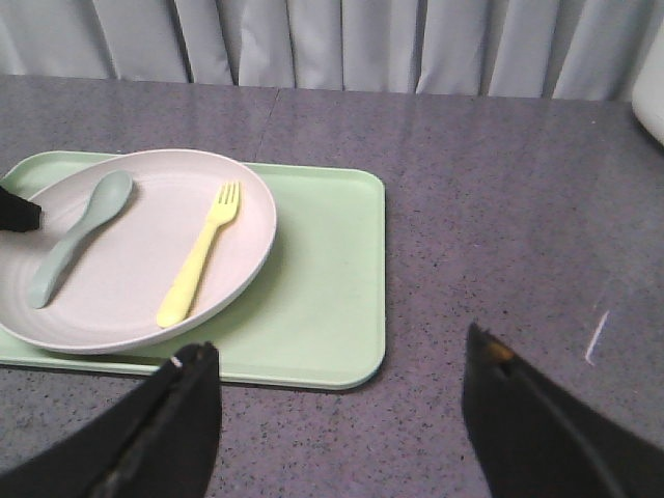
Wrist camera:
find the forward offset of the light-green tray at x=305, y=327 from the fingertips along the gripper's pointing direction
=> 23.4 cm
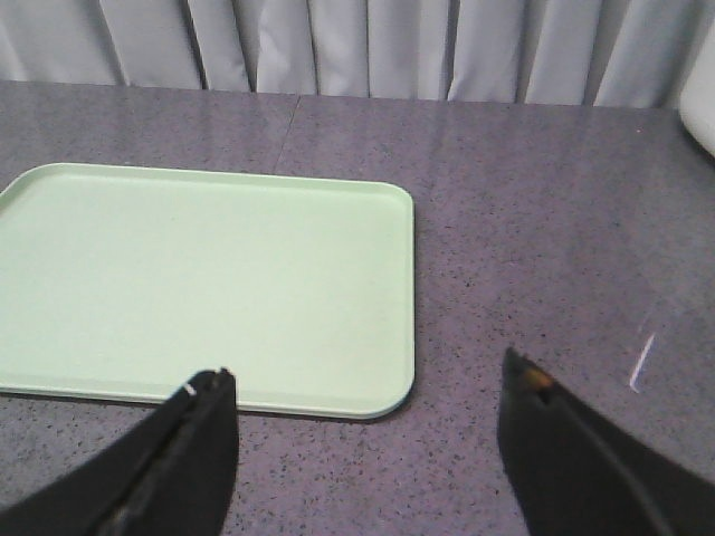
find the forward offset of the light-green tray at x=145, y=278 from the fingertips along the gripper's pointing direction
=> 29.9 cm
